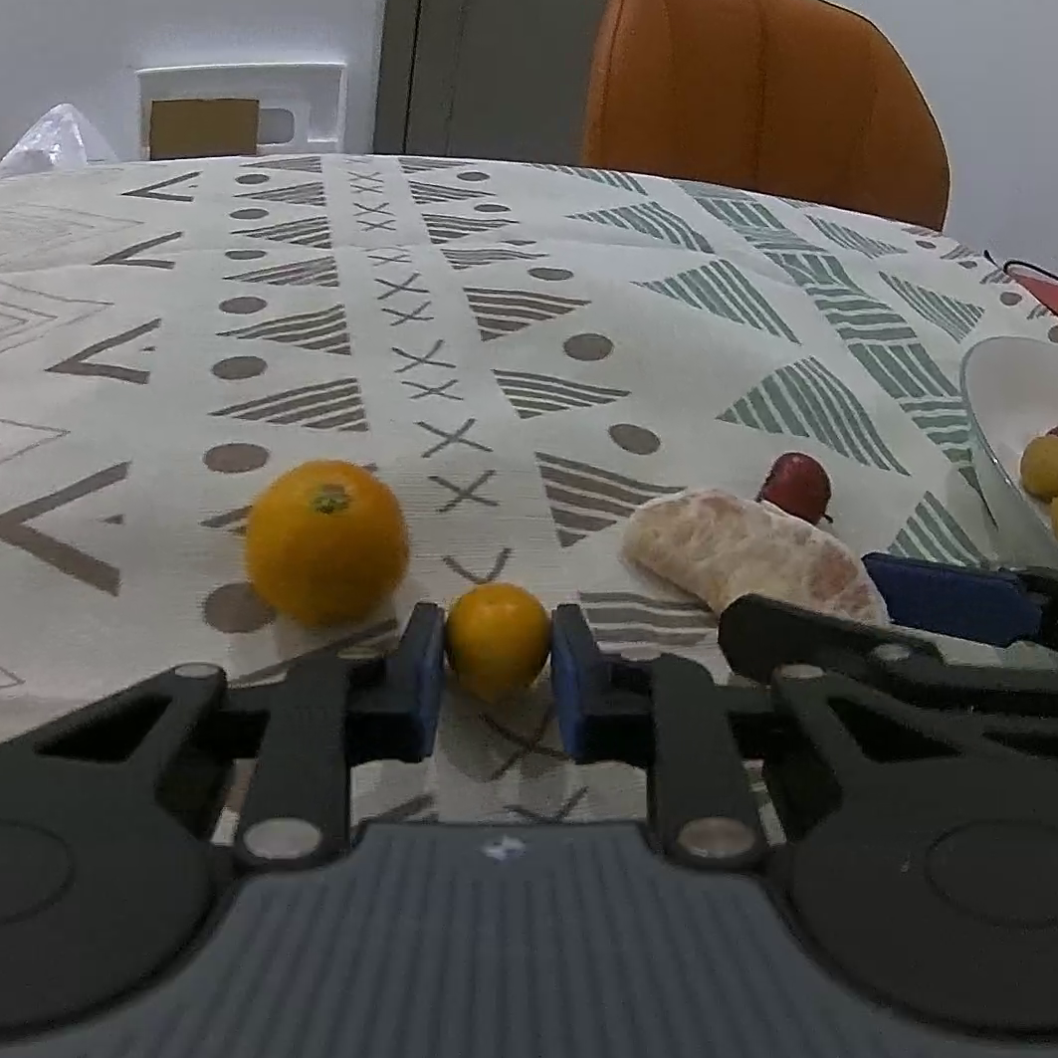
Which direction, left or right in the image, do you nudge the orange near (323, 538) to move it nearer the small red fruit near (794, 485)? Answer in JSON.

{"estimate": "right"}

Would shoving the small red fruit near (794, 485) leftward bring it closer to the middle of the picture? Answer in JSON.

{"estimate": "yes"}

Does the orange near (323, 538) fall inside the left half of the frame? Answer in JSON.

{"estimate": "yes"}

